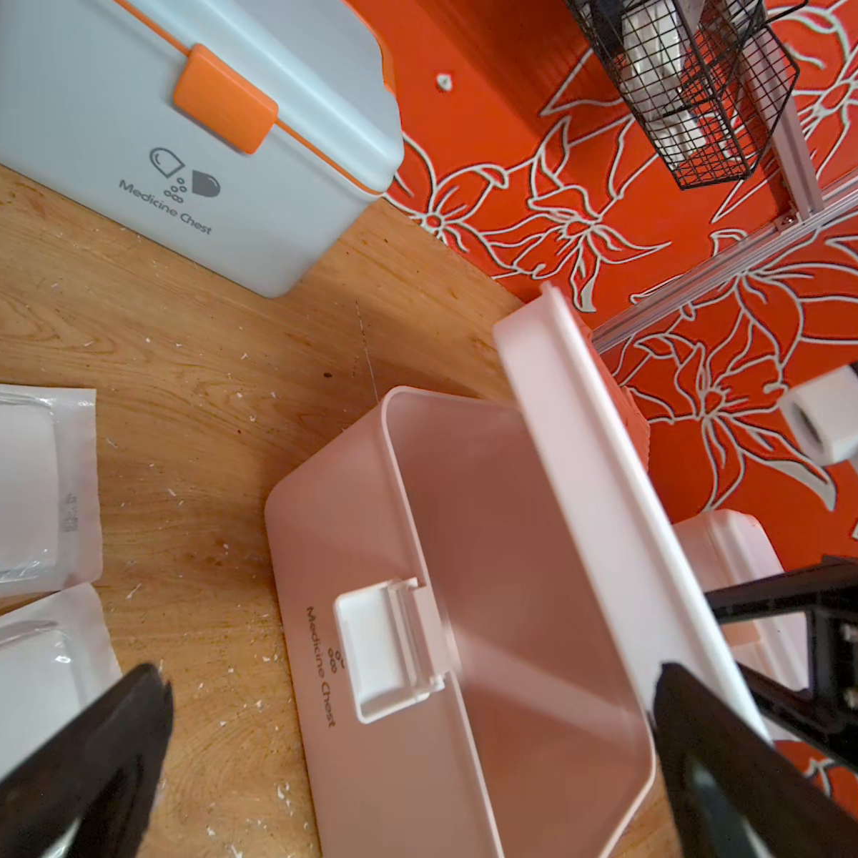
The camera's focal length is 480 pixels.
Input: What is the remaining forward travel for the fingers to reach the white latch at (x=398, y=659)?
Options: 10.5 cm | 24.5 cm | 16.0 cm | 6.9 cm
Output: 6.9 cm
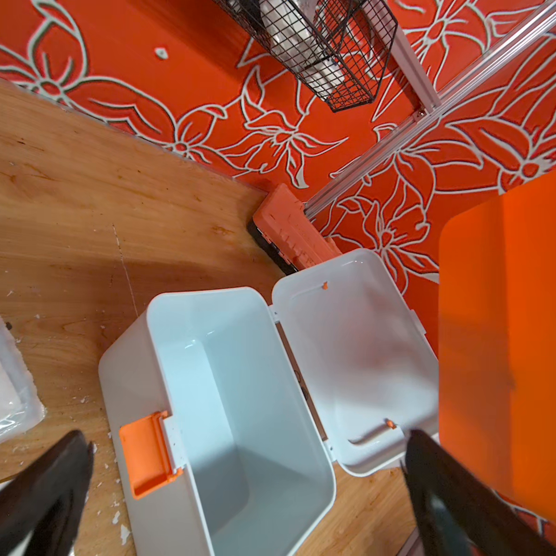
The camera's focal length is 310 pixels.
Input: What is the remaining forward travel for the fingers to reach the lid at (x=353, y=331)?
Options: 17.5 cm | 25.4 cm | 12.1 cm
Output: 25.4 cm
